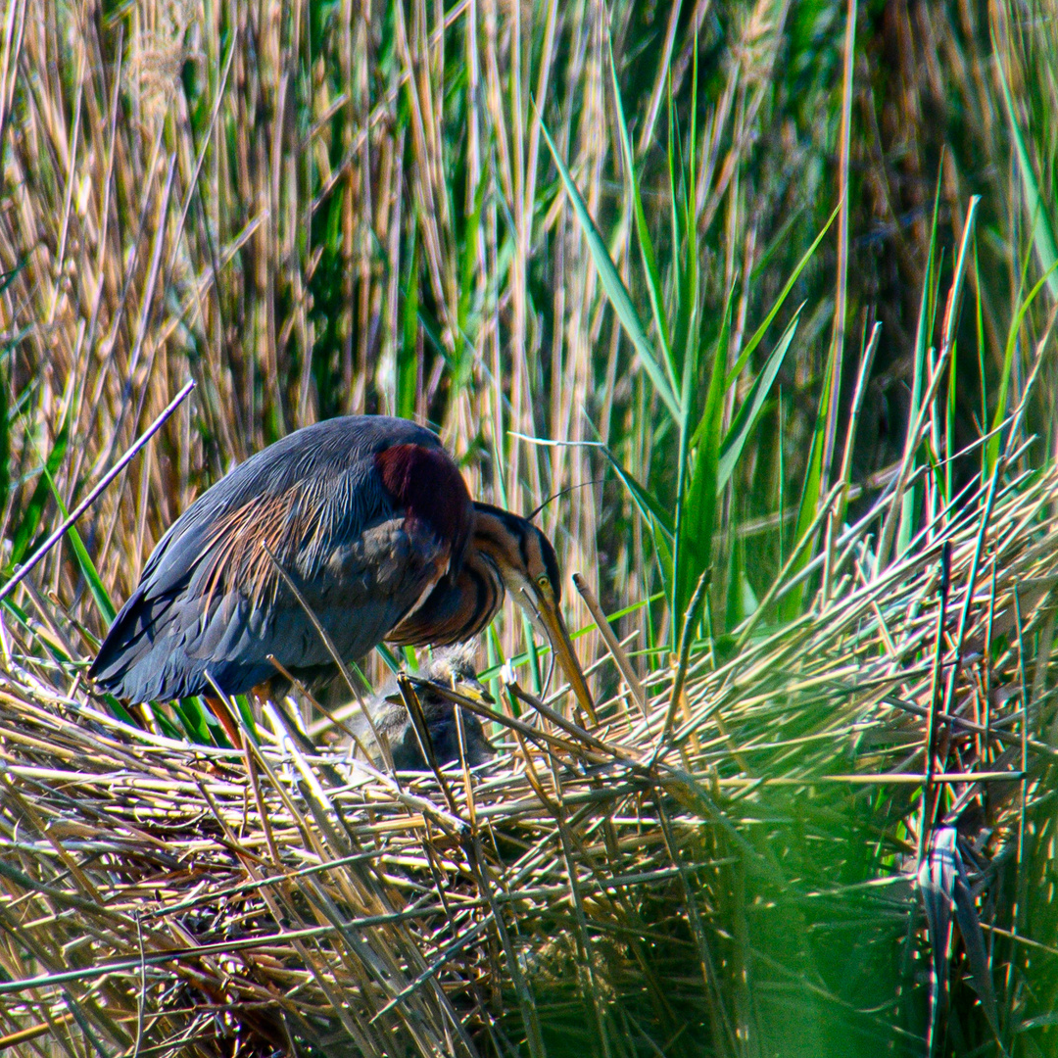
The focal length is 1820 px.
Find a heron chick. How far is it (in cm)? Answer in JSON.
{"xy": [435, 715], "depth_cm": 149.0}
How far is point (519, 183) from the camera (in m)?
1.542
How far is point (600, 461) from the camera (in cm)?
160.3
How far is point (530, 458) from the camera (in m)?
1.643
